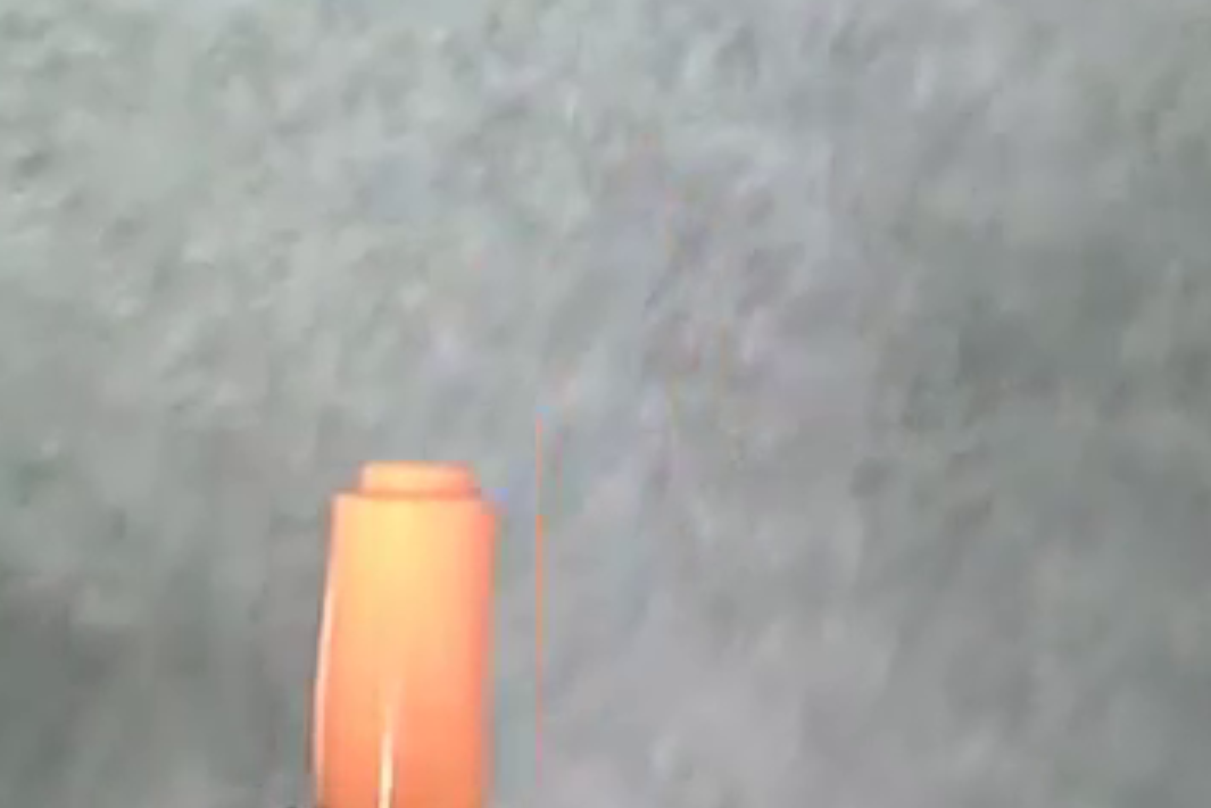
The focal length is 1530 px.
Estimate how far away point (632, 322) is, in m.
0.270
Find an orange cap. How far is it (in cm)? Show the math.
Position in the image: (400, 676)
Edges: (314, 743), (488, 746)
Size in the image = sqrt((488 - 314)^2 + (746 - 743)^2) = 174 px
Real size ≈ 1.4 cm
Depth = focal length * real size / size in the image = 1530 * 1.4 / 174 = 12.3 cm
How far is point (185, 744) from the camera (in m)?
0.269
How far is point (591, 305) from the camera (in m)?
0.270
